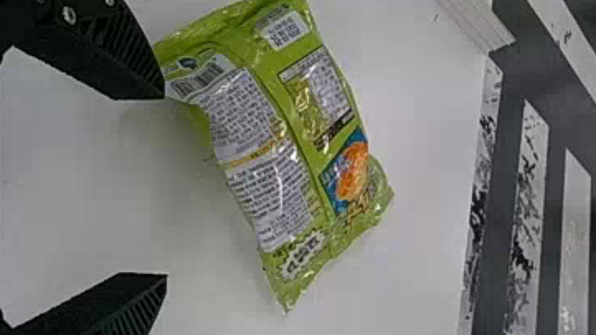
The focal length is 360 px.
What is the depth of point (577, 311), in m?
2.609
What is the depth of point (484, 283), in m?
1.917
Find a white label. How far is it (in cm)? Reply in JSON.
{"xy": [288, 30], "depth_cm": 26.6}
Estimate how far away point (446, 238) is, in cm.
47.0
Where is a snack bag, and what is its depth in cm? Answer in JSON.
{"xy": [253, 75], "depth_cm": 25.0}
